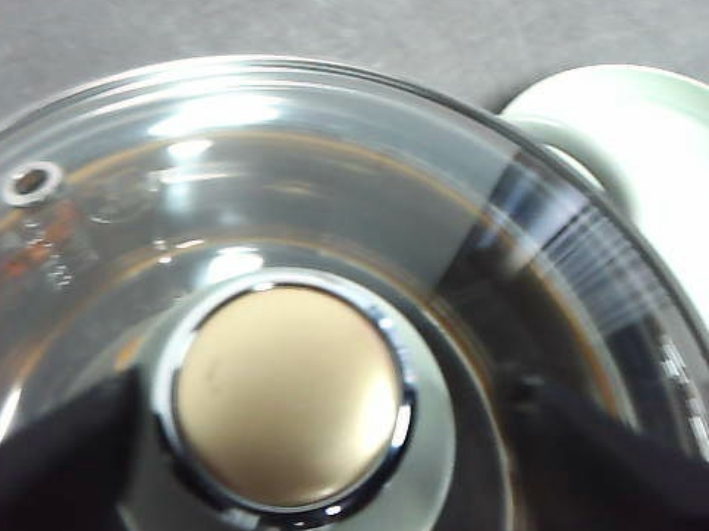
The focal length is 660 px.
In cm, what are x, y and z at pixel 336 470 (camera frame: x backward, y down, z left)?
(-11.3, 3.4, 0.3)

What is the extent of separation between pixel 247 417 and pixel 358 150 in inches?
4.88

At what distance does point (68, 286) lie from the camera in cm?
21.1

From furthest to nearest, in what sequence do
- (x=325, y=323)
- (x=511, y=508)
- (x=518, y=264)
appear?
(x=511, y=508)
(x=518, y=264)
(x=325, y=323)

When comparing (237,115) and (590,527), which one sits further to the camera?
(237,115)

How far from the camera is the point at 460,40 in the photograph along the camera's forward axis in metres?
0.409

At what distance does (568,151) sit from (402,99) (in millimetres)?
195

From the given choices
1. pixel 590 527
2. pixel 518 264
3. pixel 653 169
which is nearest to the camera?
pixel 590 527

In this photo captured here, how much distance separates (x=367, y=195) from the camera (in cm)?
22.3

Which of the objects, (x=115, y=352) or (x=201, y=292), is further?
(x=115, y=352)

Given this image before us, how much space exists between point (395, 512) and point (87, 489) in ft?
0.182

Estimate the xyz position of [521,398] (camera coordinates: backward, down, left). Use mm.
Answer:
(-119, 23, -29)

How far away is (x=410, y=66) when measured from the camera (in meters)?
0.395

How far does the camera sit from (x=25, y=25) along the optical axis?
1.198 feet

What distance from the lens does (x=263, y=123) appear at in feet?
0.711

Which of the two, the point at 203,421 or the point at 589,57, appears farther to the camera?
the point at 589,57

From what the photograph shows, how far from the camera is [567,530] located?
0.106 meters

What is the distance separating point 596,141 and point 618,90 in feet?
0.120

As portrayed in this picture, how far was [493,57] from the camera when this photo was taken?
0.407 meters

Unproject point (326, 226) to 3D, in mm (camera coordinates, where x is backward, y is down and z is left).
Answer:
(-231, -14, 10)

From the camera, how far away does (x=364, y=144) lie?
0.719 ft

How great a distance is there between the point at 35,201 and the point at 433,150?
12.4 cm

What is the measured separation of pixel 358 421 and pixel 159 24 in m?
0.332
